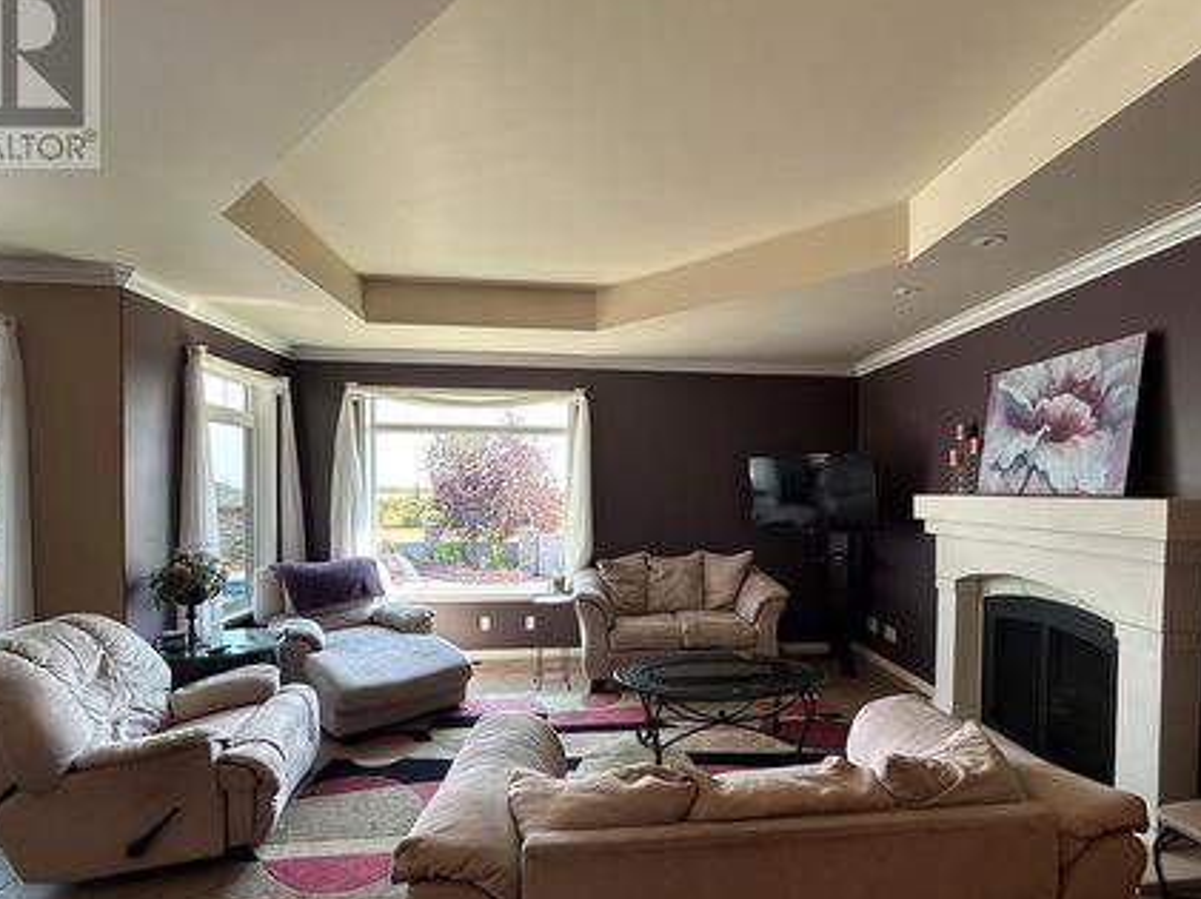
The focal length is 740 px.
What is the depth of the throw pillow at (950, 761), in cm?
162.8
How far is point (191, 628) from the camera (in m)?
3.868
